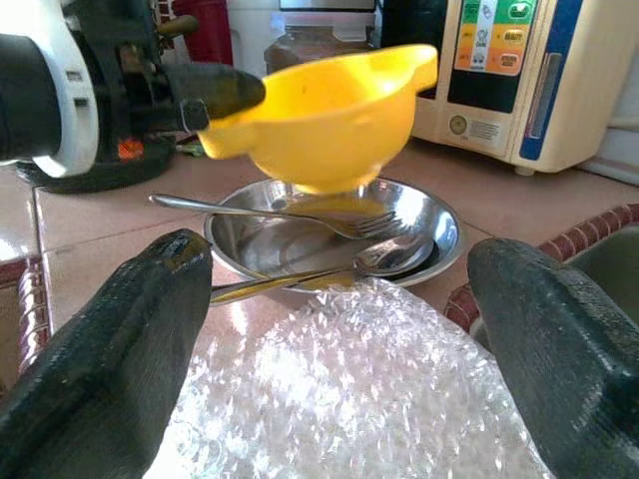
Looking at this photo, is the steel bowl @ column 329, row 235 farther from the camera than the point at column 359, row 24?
No

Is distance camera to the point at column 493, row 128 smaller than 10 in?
No

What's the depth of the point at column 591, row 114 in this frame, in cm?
Depth: 34.9 cm.

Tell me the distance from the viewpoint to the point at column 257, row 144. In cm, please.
Looks like 21.3 cm.

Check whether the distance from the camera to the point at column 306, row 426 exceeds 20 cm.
No

